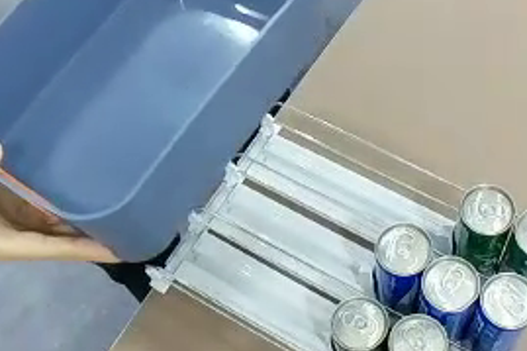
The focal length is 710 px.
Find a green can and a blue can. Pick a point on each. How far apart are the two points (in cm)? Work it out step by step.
Green can: at (488, 210), depth ≈ 63.2 cm
Blue can: at (510, 299), depth ≈ 59.6 cm
Offset in the image plane ≈ 7.8 cm
Depth offset = 63.2 - 59.6 = 3.6 cm
Total distance = √(offset in the image plane² + depth offset²) = √(7.8² + 3.6²) = 8.6 cm
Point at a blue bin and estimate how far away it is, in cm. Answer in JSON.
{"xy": [126, 79], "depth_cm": 62.9}
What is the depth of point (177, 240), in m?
0.807
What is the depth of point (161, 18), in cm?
65.9
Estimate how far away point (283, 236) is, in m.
0.783
